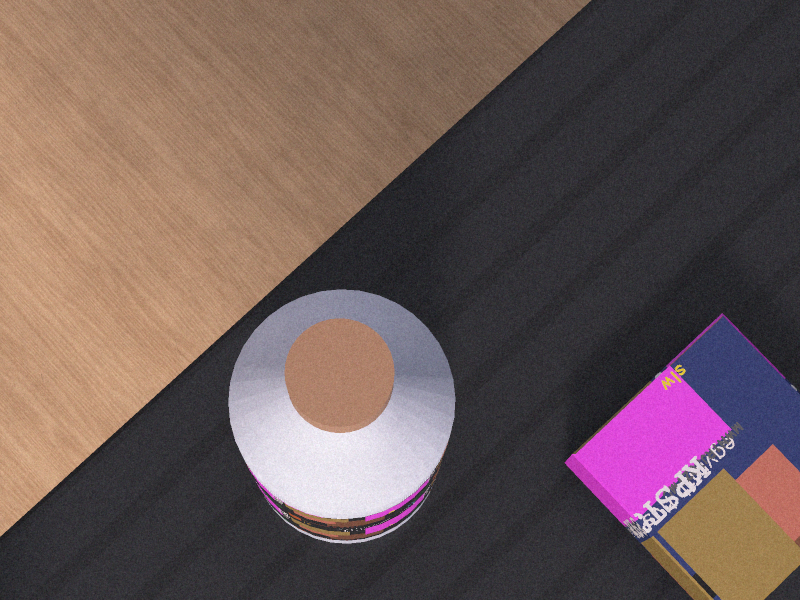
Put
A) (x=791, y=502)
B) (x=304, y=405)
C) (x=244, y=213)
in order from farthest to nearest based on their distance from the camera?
1. (x=244, y=213)
2. (x=791, y=502)
3. (x=304, y=405)

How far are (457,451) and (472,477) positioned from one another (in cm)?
1.1

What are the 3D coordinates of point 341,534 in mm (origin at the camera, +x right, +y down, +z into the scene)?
(-20, 79, 632)

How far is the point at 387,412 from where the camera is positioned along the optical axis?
53.3 cm

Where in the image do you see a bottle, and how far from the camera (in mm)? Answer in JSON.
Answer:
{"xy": [342, 413], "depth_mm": 511}

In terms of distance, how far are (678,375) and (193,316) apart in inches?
39.78

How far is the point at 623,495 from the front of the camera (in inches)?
25.60

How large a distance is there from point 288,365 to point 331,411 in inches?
0.68

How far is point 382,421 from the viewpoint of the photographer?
533mm

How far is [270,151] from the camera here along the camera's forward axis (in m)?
1.66

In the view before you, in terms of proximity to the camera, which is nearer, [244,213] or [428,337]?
[428,337]

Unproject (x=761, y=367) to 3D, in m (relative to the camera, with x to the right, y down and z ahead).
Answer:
(0.127, 0.024, 0.660)

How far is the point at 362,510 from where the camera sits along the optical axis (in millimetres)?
557

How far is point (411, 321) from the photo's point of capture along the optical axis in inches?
22.23

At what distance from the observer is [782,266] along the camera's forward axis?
696 millimetres

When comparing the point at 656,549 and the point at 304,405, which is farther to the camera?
the point at 656,549

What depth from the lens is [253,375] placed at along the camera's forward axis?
0.55m

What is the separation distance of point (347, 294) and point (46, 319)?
110.0 cm
